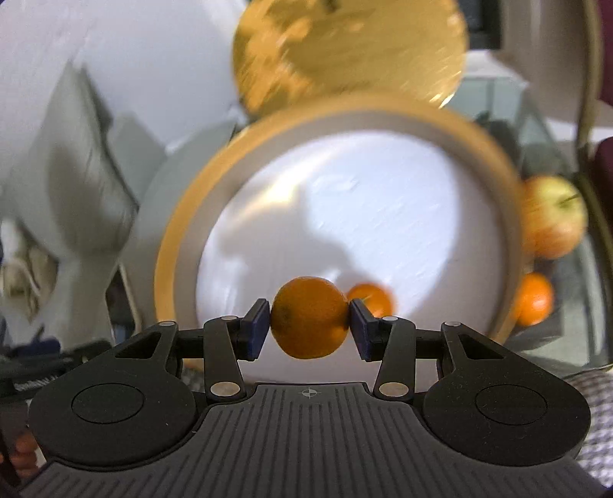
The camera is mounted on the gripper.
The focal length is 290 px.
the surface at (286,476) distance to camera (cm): 3
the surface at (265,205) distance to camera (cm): 36
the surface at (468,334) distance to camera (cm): 8
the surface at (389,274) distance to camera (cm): 26
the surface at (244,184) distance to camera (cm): 40
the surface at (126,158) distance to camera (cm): 56
